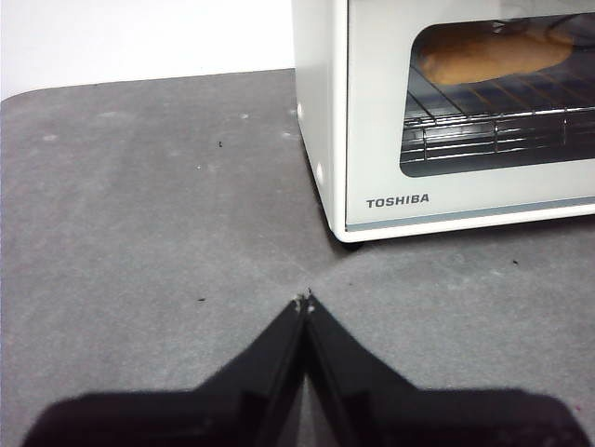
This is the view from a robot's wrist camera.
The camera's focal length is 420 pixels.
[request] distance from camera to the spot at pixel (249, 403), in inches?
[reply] 2.4 in
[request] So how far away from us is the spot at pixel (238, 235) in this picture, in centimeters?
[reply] 33.3 cm
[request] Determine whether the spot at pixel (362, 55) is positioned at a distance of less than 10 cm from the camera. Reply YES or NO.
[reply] NO
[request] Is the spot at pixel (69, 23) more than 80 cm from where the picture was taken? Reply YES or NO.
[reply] NO
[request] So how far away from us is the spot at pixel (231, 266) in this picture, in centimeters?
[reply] 30.4 cm
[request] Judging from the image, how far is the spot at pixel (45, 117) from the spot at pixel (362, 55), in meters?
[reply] 0.501 m
